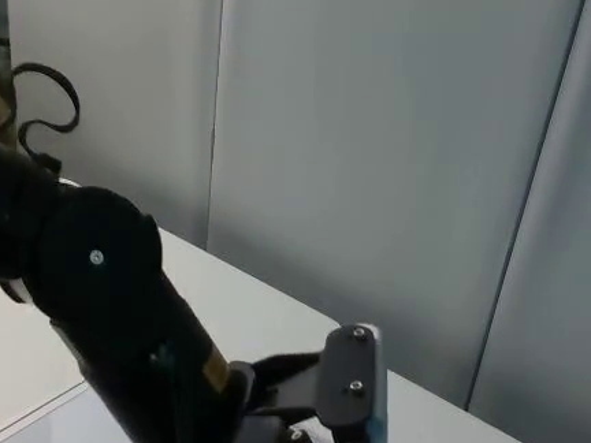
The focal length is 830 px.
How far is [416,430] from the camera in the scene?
2.530ft

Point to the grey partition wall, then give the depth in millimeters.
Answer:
(423, 107), 808 millimeters

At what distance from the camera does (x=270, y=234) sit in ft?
3.29

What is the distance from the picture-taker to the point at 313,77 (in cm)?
88.3

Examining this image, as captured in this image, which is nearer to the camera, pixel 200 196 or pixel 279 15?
pixel 279 15

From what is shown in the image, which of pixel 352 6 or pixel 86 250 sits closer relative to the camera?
pixel 86 250

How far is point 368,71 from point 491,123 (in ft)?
0.46

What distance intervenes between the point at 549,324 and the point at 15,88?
0.84m

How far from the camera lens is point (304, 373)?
0.40 meters

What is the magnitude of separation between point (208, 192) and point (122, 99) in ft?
0.57

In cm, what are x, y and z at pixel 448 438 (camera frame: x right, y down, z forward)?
(14.1, 20.1, 76.8)

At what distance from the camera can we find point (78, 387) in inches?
29.65

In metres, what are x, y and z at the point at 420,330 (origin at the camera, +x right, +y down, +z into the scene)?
(0.135, 0.117, 0.895)

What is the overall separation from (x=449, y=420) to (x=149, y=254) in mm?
532

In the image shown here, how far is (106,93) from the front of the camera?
3.637 feet

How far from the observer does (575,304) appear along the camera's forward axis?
30.16 inches

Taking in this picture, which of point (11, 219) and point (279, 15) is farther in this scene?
point (279, 15)

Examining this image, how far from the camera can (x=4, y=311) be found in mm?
847
